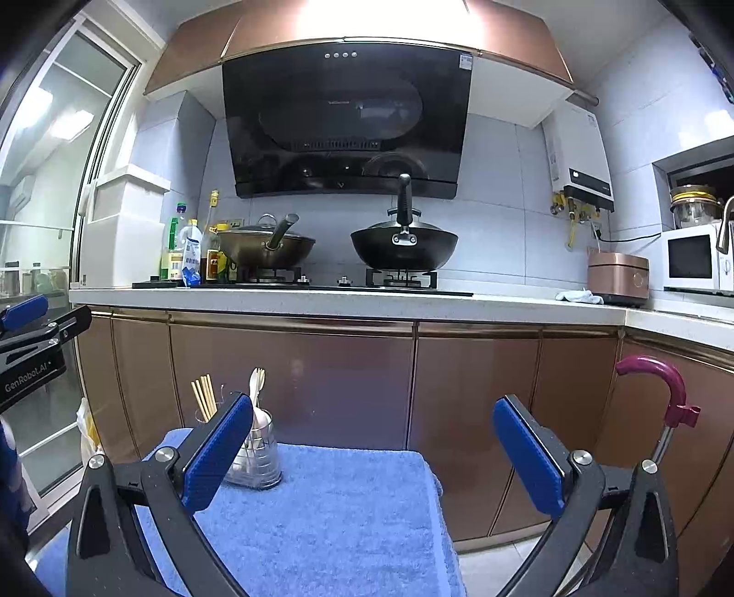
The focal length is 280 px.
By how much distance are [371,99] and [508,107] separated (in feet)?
2.234

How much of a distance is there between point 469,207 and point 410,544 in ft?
3.756

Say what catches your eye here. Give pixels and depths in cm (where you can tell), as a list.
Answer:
- towel [330, 515]: 36.8 cm
- magenta cane handle [676, 384]
- white counter [349, 299]: 53.0 cm

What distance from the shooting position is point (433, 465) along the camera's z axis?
586mm

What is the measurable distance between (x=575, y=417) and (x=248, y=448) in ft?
2.533

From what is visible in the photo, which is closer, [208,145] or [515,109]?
[515,109]

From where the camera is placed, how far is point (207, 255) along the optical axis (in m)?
0.841

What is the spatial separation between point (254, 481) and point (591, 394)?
2.677 ft

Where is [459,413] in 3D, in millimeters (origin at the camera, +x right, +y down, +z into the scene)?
(188, 218, 571)

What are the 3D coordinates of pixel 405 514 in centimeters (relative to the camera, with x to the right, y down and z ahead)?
(5.2, 32.8, 37.5)

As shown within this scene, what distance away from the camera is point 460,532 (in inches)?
24.24

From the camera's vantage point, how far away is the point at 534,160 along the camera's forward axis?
104.3 cm

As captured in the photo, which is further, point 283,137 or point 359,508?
point 283,137

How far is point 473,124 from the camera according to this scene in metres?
1.030

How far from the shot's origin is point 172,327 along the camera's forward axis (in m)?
0.546

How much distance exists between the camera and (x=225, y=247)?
2.527 feet

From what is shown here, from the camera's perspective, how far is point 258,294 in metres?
0.529

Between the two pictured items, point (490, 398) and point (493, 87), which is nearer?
point (490, 398)
